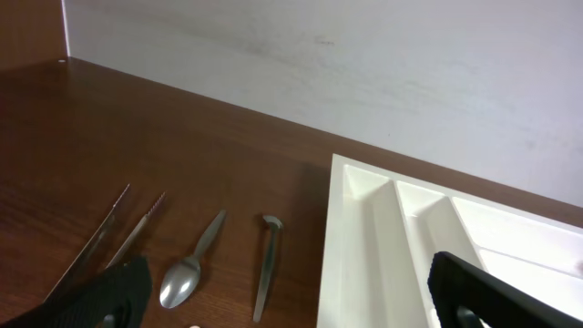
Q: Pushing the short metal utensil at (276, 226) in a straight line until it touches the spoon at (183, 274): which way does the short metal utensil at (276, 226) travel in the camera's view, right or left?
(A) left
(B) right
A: A
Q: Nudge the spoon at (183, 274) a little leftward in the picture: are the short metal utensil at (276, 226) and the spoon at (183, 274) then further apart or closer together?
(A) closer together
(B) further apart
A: B
